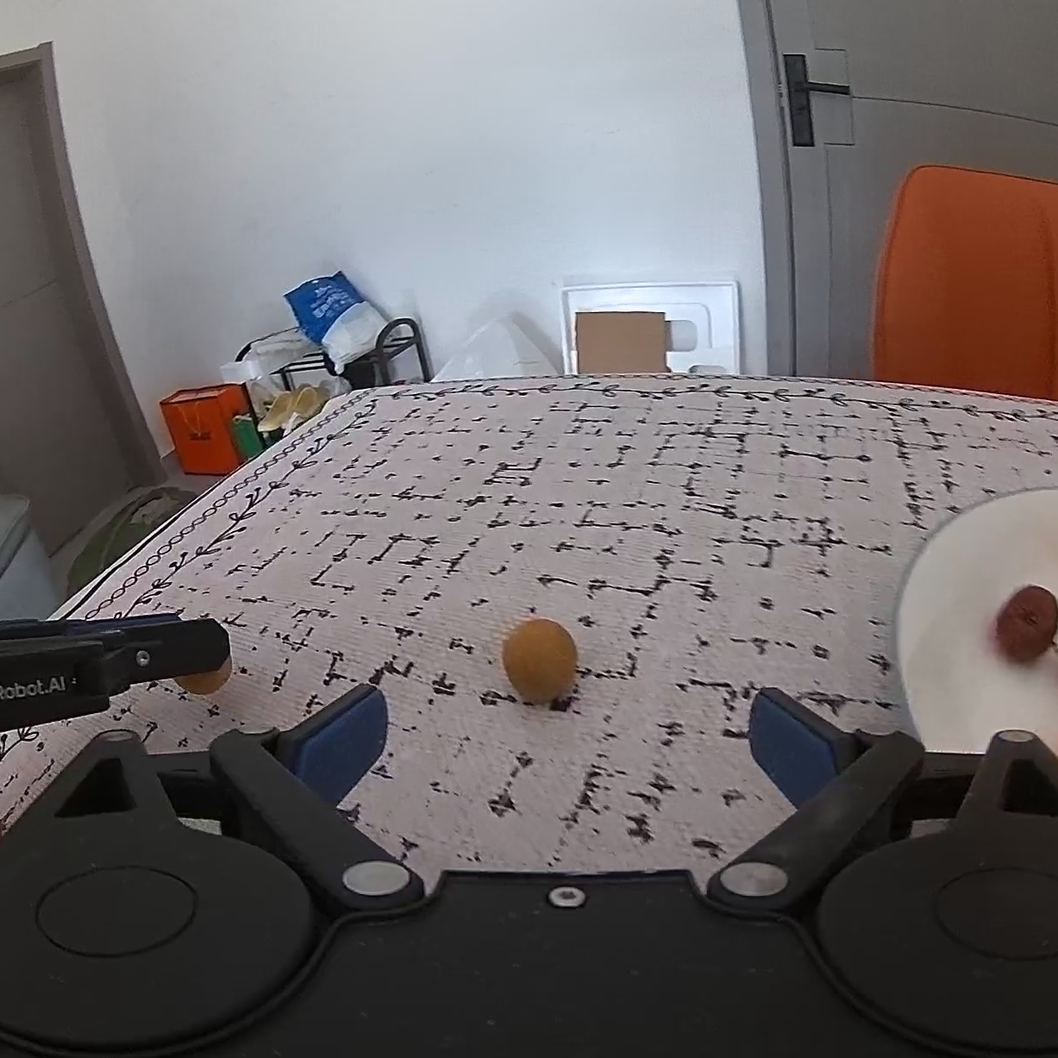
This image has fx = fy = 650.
Input: For the brown fruit at (x=536, y=653), is its width over 1 cm? (yes/no)
Output: Yes
Input: please estimate depth for the dark reddish-brown fruit at (x=1024, y=629)
Round it.
Output: 17 cm
Input: Guess how far the white plate at (x=1054, y=540) is from the lens. Round it.
Output: 20 cm
